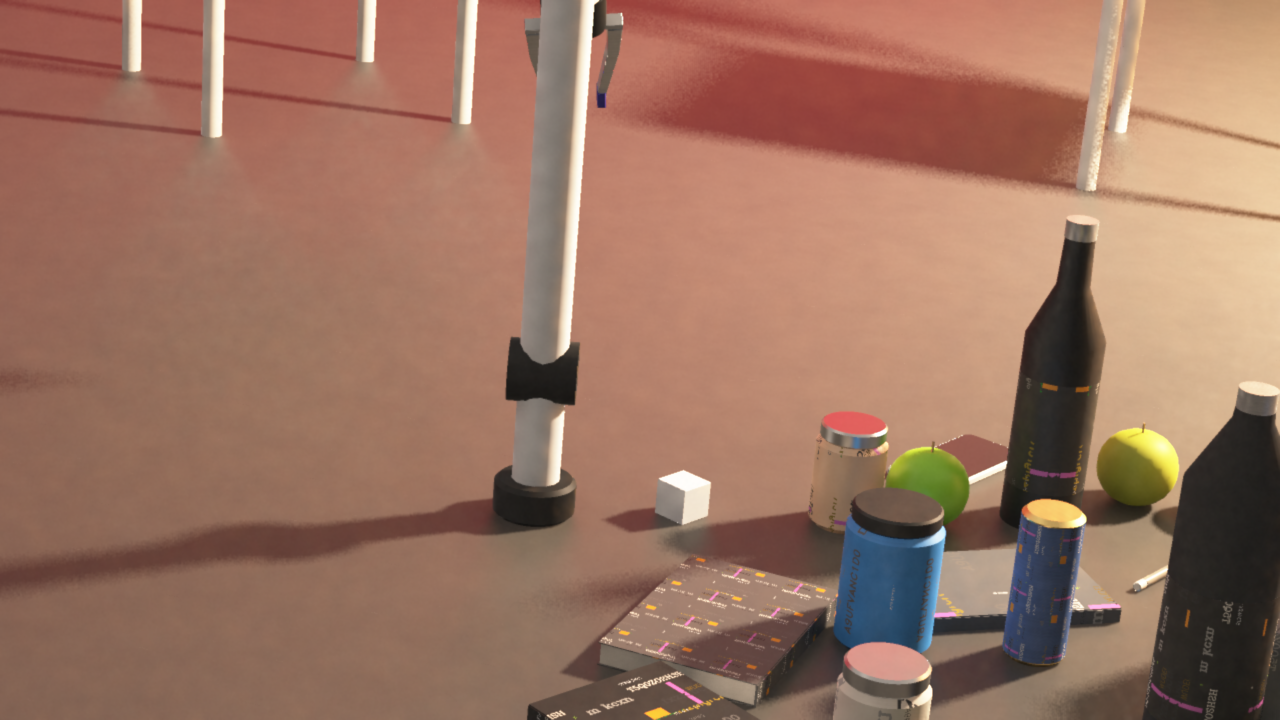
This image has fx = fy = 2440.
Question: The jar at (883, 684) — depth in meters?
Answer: 1.69

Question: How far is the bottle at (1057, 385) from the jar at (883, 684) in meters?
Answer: 0.65

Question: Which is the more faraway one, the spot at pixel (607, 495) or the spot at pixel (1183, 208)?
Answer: spot at pixel (1183, 208)

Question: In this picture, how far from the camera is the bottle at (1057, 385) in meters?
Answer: 2.27

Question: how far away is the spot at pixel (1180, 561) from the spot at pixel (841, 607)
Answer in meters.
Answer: 0.32

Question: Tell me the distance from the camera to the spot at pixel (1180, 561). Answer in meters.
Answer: 1.85

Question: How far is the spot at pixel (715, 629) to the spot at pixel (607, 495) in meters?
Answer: 0.33

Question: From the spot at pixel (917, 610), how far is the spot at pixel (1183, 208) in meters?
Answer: 1.58

